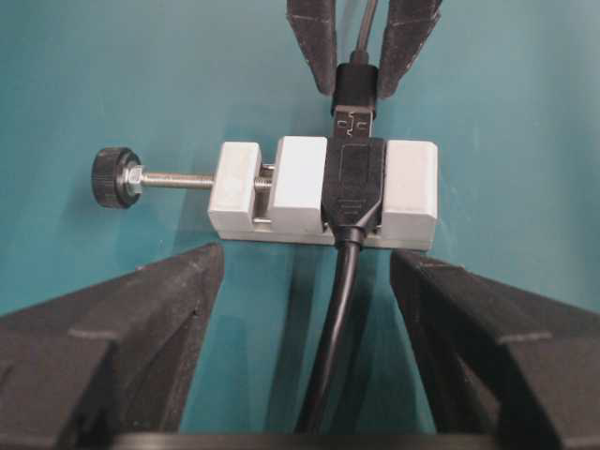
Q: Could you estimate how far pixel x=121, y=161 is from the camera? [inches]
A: approximately 7.0 in
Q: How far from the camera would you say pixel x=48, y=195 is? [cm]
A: approximately 20.4 cm
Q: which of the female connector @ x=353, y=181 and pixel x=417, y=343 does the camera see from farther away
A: the female connector @ x=353, y=181
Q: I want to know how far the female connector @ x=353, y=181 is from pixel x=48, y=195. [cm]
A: approximately 10.7 cm
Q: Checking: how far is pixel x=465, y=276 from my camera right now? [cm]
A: approximately 13.0 cm
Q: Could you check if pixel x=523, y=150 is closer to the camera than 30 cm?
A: yes
